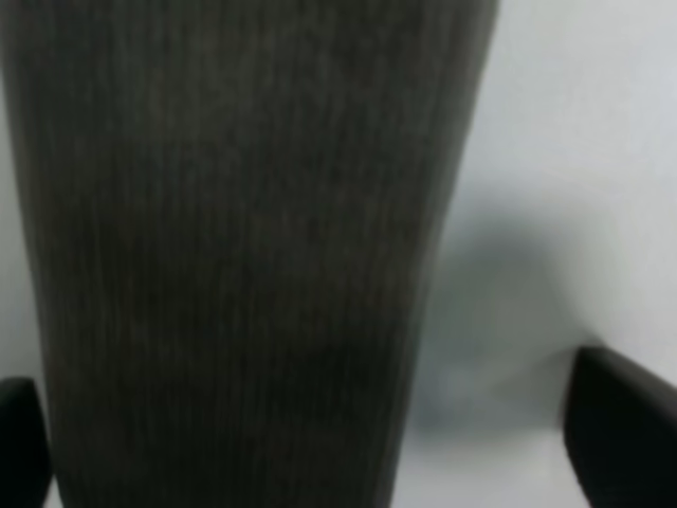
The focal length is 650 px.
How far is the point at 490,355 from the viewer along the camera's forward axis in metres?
0.125

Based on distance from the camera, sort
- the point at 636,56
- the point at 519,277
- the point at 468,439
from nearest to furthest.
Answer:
the point at 636,56
the point at 519,277
the point at 468,439

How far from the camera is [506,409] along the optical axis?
0.433 feet

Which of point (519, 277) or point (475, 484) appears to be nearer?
point (519, 277)

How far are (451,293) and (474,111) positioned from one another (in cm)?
3.4

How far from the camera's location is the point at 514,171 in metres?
0.106

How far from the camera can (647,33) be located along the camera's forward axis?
0.094 m

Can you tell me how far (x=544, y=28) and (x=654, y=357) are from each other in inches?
2.62

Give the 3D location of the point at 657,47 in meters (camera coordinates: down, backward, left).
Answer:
(-0.032, -0.095, -0.045)

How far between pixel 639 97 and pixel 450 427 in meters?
0.072

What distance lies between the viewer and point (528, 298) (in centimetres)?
11.8

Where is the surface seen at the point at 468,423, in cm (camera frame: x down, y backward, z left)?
(3.2, -13.4, -2.5)

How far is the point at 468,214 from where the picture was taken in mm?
110

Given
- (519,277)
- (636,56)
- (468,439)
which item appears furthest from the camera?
(468,439)

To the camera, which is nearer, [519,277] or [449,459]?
[519,277]

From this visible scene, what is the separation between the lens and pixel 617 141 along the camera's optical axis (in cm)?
10.2

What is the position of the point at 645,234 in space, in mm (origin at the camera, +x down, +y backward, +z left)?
(-6, -111, -51)

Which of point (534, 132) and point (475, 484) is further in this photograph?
point (475, 484)

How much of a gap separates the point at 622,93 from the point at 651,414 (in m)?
0.048

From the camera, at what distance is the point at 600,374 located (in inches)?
4.35

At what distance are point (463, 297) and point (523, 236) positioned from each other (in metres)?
0.015

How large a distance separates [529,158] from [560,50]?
0.017m

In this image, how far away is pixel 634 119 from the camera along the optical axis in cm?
10.1
